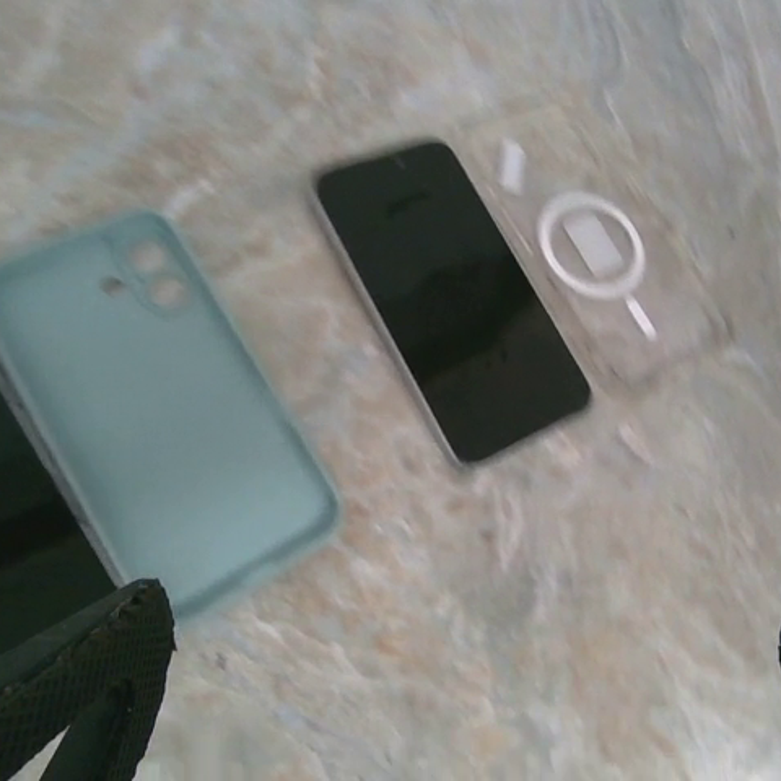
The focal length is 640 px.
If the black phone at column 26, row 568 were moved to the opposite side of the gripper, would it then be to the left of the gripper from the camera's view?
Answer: No
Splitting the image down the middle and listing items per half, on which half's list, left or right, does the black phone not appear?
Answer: Right
